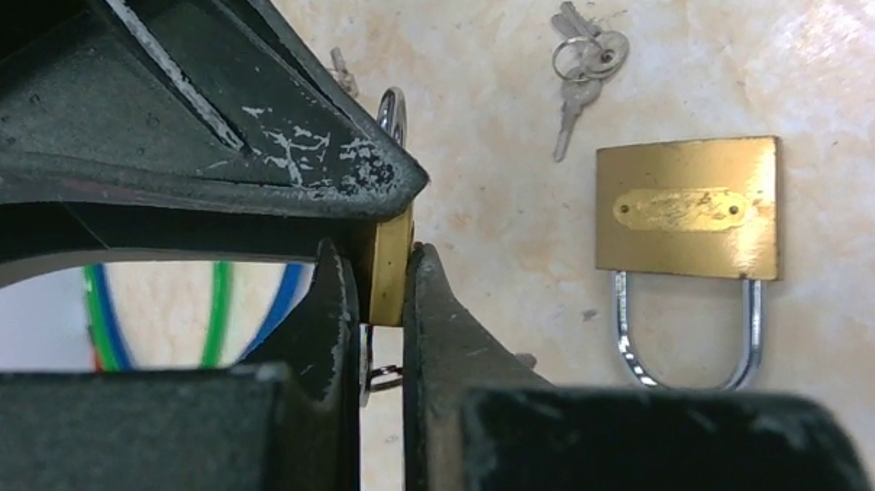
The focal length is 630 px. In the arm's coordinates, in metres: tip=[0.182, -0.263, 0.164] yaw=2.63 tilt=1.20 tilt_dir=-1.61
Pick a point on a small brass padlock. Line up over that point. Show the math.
Small brass padlock: pixel (685, 207)
Going straight down, the gripper lands at: (657, 257)
Offset right in the image ≈ 0.012 m
Offset up in the image ≈ 0.018 m
Image right, in the arm's axes = (cos(yaw), sin(yaw)) = (cos(2.63), sin(2.63)) = (-0.872, 0.490)
Image up, in the arm's axes = (-sin(yaw), cos(yaw)) = (-0.490, -0.872)
Move = offset right · image right + offset up · image up = 0.012 · (-0.872, 0.490) + 0.018 · (-0.490, -0.872) = (-0.019, -0.010) m
Target = tip + move = (0.182, -0.263) + (-0.019, -0.010) = (0.163, -0.273) m
Length of the move = √((-0.019)² + (-0.010)²) = 0.021 m
Lined up to begin with (within 0.02 m)? 0.021 ≥ 0.02, so no
